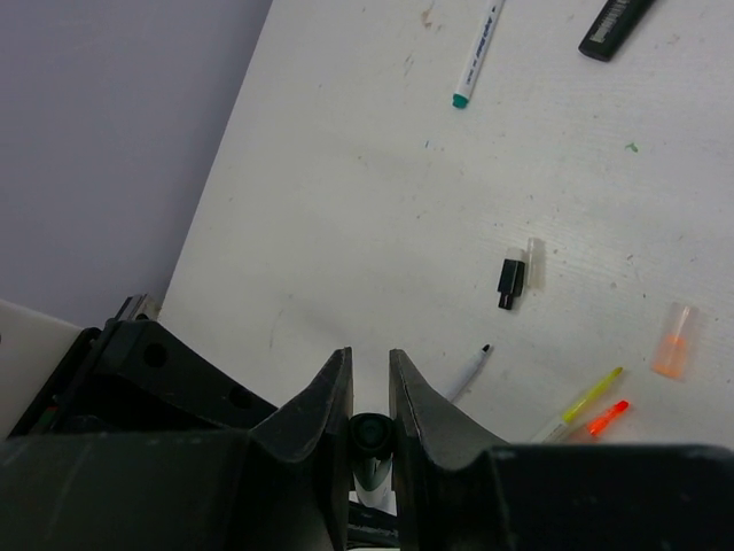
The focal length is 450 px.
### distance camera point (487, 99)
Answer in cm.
34.9

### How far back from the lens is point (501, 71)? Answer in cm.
34.6

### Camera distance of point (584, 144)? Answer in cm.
29.4

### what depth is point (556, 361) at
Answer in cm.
28.0

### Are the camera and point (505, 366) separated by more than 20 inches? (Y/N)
N

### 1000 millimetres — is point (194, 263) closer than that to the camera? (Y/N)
Y

